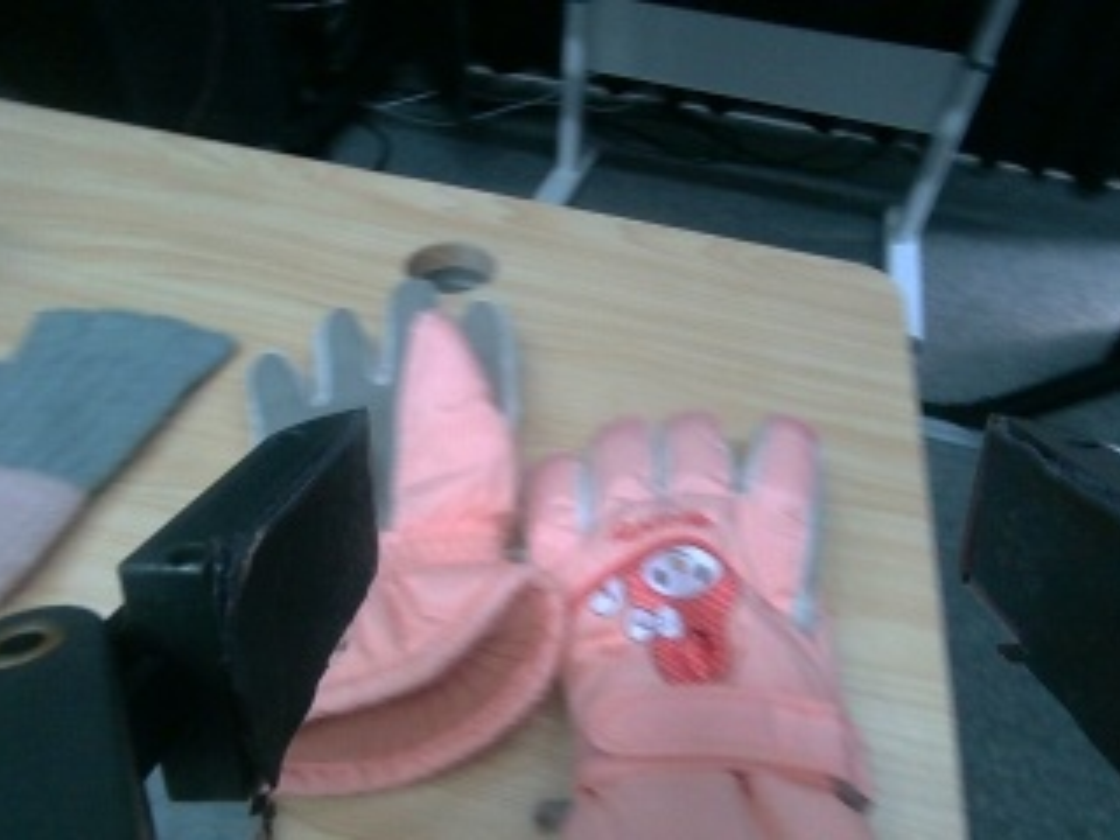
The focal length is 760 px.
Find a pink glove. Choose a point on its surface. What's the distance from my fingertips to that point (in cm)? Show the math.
Where the fingertips would meet: at (653, 463), depth ≈ 11.2 cm
Pink glove: at (673, 540), depth ≈ 23.7 cm
Ahead = object depth - fingertip depth = 23.7 - 11.2 = 12.5 cm
Right of the fingertips ≈ 1.6 cm
Down from the fingertips ≈ 3.1 cm
Straight-line distance = √(ahead² + right² + down²) = √(12.5² + 1.6² + 3.1²) = 13.0 cm
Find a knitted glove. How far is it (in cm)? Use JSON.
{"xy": [15, 432], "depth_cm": 29.5}
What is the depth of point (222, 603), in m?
0.062
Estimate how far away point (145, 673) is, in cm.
6.2
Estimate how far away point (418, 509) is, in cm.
25.2
